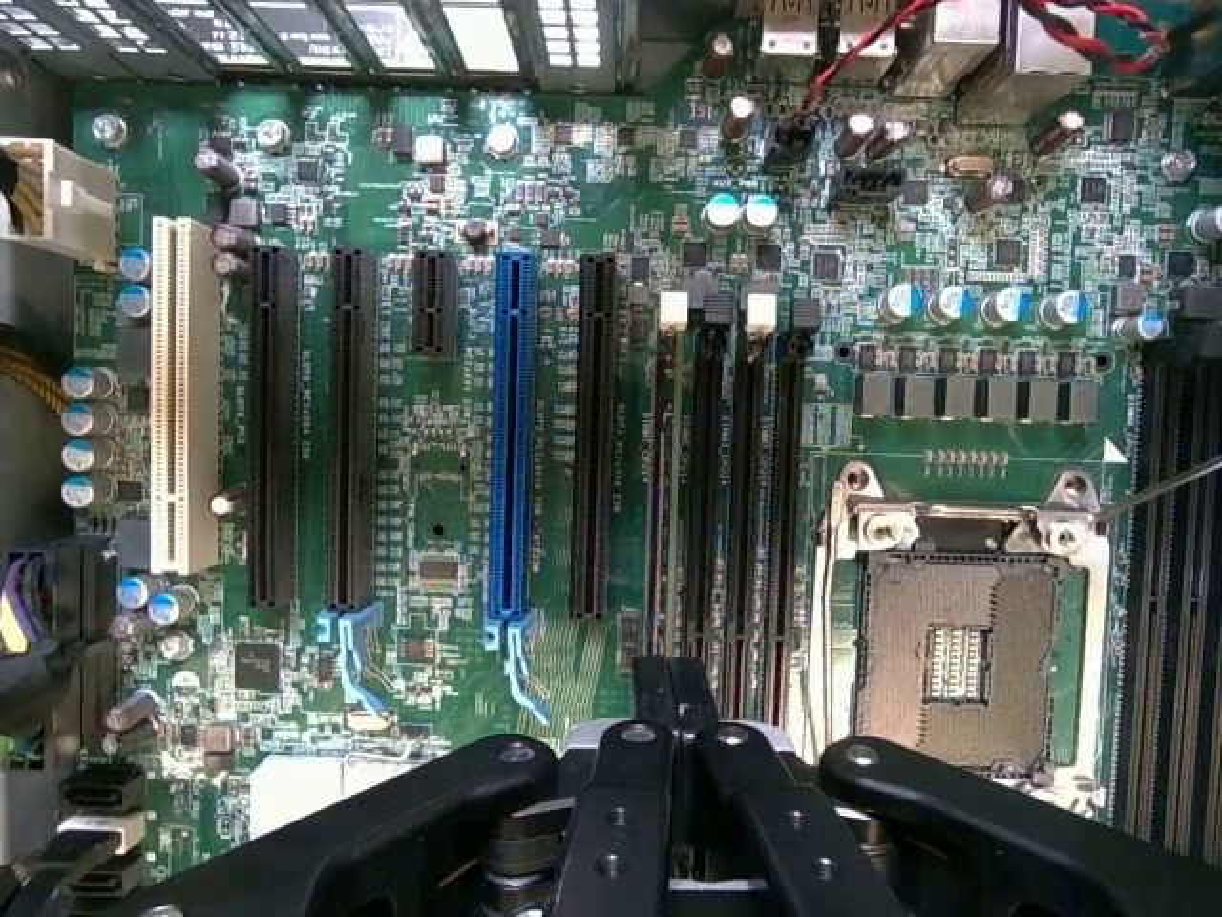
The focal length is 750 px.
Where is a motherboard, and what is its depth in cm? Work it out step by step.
Location: (516, 396)
Endpoints: (83, 472), (1141, 406)
Size in pixels = √((1141 - 83)² + (472 - 406)²) = 1060 px
Actual size ≈ 27.1 cm
Distance from the camera = focal length · actual size / size in pixels = 750 · 27.1 / 1060 = 19.2 cm
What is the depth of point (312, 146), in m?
0.190
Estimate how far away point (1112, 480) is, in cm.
19.2
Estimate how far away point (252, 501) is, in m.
0.188
